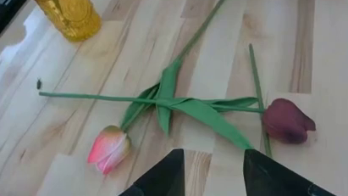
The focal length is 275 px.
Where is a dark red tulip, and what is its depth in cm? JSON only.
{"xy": [288, 121], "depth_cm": 24.2}
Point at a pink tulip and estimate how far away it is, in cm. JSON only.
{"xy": [109, 148], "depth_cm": 26.4}
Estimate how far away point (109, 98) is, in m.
0.327
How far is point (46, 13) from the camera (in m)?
0.375
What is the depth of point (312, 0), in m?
0.349
